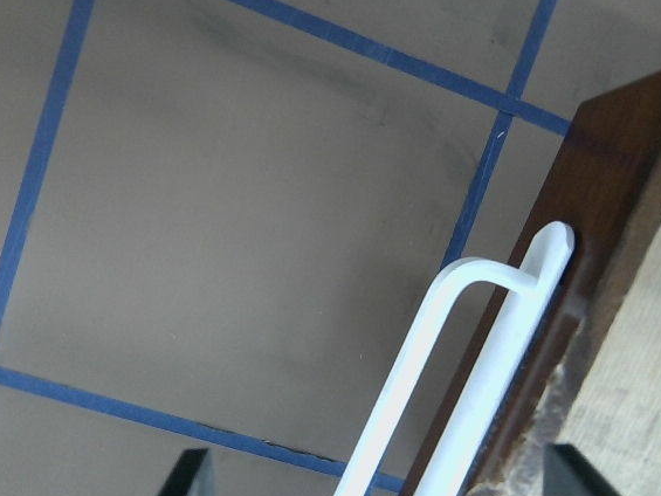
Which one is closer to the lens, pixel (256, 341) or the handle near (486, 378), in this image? the handle near (486, 378)
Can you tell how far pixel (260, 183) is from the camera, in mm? 309 millimeters
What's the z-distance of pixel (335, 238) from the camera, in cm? 31.8 centimeters
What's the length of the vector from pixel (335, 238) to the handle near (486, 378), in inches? 5.9 inches
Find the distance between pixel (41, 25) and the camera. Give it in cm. 28.4 centimeters
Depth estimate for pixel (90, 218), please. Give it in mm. 300 millimeters
